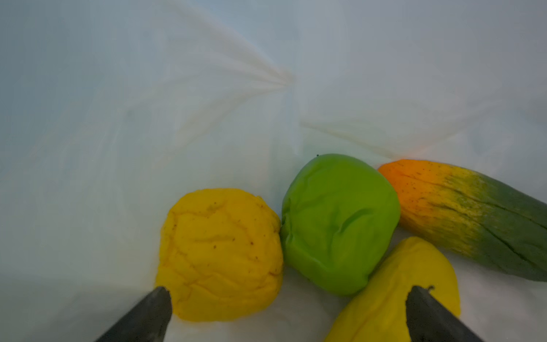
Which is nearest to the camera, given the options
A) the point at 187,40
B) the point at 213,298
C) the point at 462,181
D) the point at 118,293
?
the point at 213,298

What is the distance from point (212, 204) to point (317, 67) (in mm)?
210

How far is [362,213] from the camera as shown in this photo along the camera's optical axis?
0.432ft

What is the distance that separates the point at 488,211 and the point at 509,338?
72mm

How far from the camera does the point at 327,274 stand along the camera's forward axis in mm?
130

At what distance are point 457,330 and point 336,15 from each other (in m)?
0.34

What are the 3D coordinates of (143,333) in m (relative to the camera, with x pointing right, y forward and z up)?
(-0.041, 0.082, -0.048)

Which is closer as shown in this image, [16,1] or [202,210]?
[202,210]

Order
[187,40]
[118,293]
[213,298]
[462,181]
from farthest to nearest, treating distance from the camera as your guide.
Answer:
1. [187,40]
2. [118,293]
3. [462,181]
4. [213,298]

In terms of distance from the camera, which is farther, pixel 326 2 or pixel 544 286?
pixel 326 2

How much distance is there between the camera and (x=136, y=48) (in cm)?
29.8

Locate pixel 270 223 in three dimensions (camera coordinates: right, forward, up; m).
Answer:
(-0.001, 0.139, -0.027)

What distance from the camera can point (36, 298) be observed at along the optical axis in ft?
0.60

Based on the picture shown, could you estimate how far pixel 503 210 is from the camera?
0.480 feet

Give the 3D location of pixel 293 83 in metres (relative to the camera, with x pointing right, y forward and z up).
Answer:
(0.024, 0.263, 0.091)

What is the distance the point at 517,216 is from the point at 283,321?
15.9cm

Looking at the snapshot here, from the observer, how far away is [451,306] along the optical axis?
129 mm

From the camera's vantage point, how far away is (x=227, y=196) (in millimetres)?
139

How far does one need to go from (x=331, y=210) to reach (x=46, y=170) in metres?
0.26

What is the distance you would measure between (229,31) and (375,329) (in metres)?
0.31

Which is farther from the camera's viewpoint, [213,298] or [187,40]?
[187,40]

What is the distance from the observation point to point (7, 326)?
177mm

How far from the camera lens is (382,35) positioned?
29.5 cm
